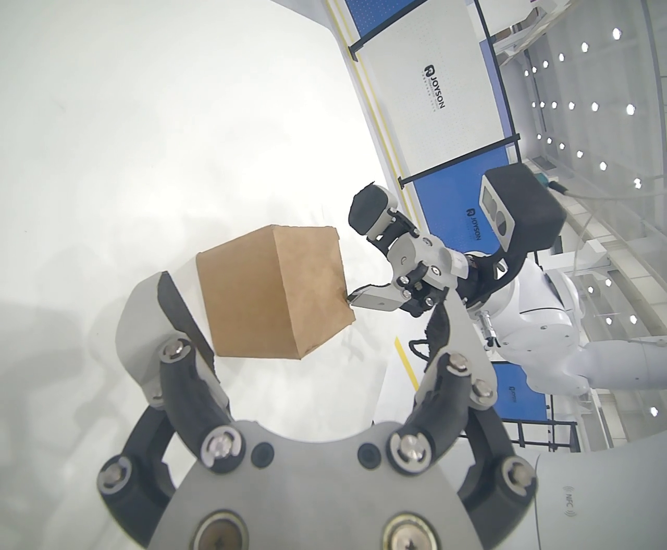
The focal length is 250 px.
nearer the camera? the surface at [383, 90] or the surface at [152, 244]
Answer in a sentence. Of the surface at [383, 90] and the surface at [152, 244], the camera is closer to the surface at [152, 244].
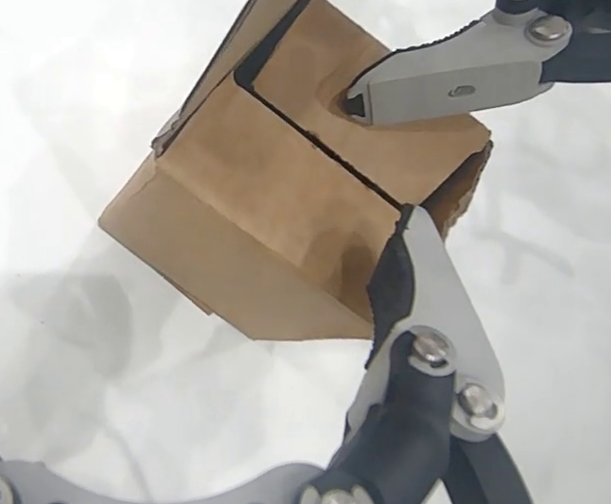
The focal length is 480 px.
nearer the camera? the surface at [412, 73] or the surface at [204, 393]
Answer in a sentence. Of the surface at [412, 73] and the surface at [204, 393], the camera is closer to the surface at [412, 73].
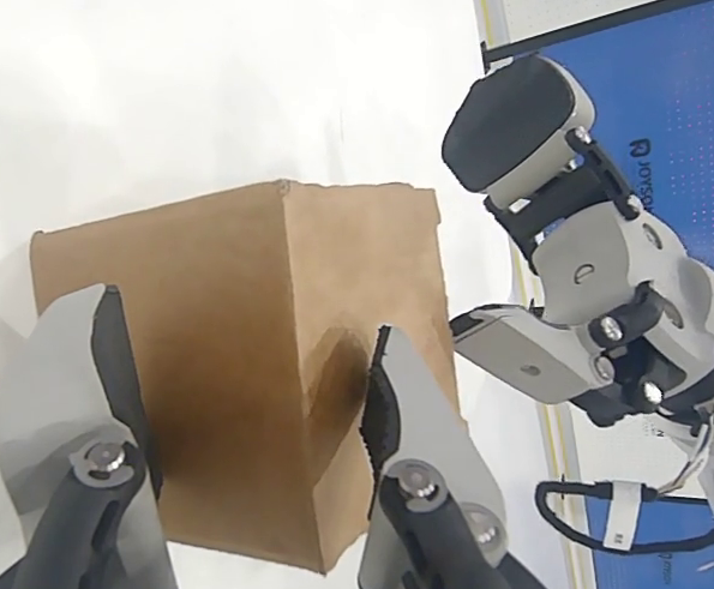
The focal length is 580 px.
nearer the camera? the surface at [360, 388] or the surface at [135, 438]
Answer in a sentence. Of the surface at [360, 388] and the surface at [135, 438], the camera is closer to the surface at [135, 438].
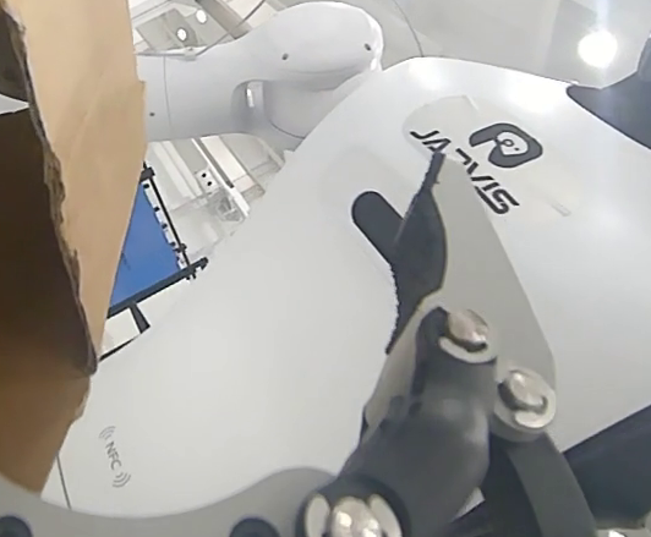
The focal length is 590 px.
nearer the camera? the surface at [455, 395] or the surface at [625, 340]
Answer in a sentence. Of the surface at [455, 395] and the surface at [625, 340], the camera is closer to the surface at [455, 395].
